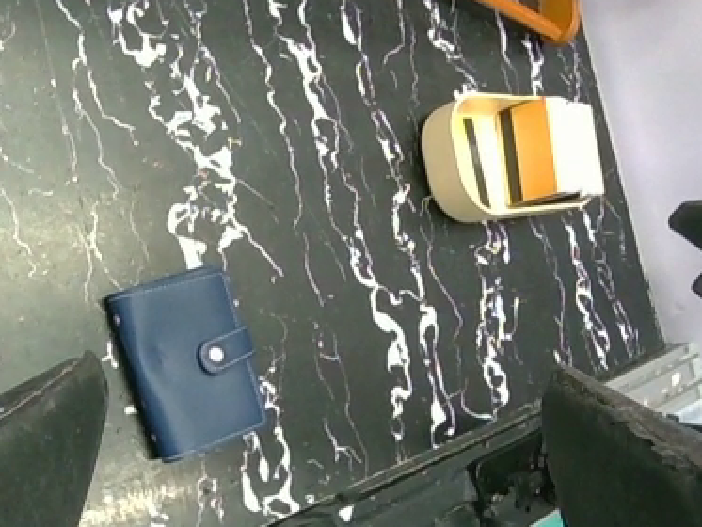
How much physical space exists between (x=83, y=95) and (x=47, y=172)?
0.182ft

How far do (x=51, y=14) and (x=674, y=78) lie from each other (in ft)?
2.081

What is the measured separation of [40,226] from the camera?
0.415 metres

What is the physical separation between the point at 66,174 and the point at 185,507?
0.211 metres

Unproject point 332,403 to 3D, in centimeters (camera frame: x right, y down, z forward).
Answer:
(-1.3, 9.9, 52.1)

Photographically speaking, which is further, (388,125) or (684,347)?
(684,347)

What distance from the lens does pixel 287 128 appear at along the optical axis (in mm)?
537

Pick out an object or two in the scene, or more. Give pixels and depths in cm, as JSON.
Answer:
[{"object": "credit cards", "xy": [542, 149], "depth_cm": 64.4}, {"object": "beige tray", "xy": [443, 174], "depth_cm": 59.5}]

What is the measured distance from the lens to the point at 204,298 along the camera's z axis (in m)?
0.453

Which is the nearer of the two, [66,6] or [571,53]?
[66,6]

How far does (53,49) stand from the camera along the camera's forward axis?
0.437 m

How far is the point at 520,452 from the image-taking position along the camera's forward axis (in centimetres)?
62.6

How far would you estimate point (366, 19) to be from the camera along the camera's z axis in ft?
1.986

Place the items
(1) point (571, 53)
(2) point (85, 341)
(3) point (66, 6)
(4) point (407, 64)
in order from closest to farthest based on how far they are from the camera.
(2) point (85, 341)
(3) point (66, 6)
(4) point (407, 64)
(1) point (571, 53)

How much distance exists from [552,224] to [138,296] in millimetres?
434

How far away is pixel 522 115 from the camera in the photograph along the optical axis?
0.658 metres

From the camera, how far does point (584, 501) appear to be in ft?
0.407

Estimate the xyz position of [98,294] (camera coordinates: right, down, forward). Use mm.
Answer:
(-148, 18, 429)
